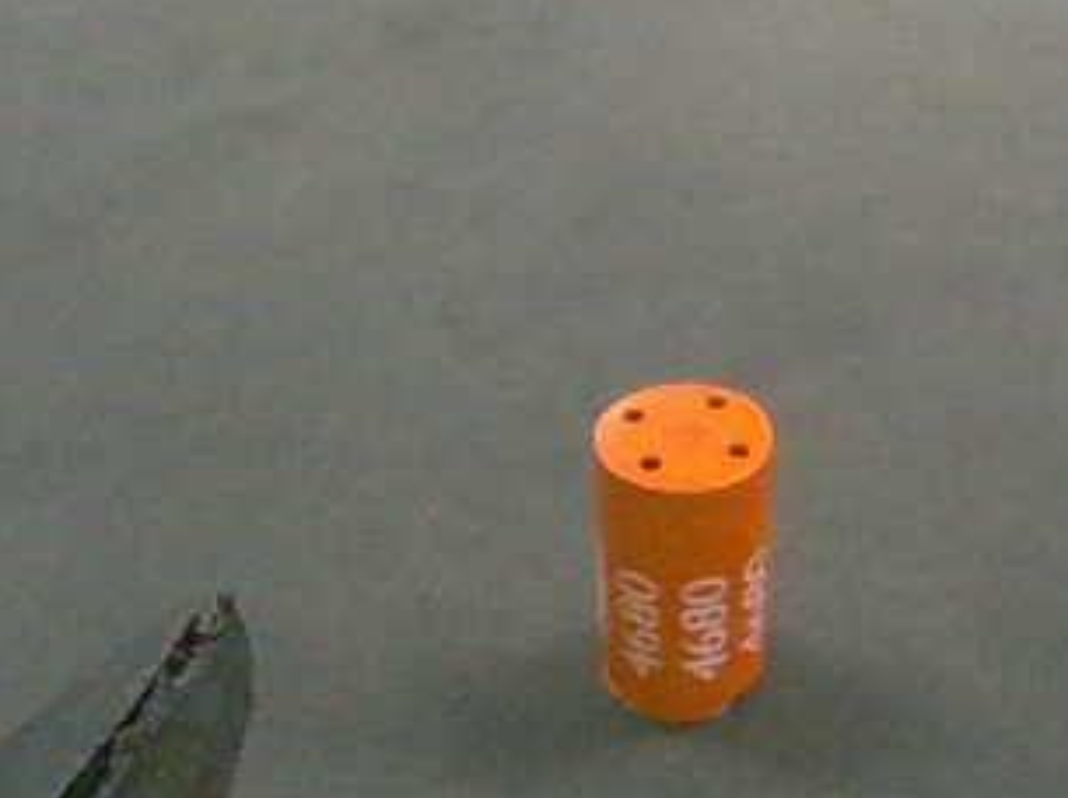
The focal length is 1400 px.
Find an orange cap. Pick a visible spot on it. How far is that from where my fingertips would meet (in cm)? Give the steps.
Where the fingertips would meet: at (809, 646), depth ≈ 10.1 cm
Orange cap: at (684, 558), depth ≈ 34.3 cm
Ahead = object depth - fingertip depth = 34.3 - 10.1 = 24.2 cm
Right of the fingertips ≈ -0.9 cm
Down from the fingertips ≈ 3.3 cm
Total distance = sqrt(ahead^2 + right^2 + down^2) = sqrt(24.2^2 + (-0.9)^2 + 3.3^2) = 24.4 cm
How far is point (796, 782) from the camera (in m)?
0.356
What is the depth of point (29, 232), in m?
0.618
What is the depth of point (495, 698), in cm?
37.7
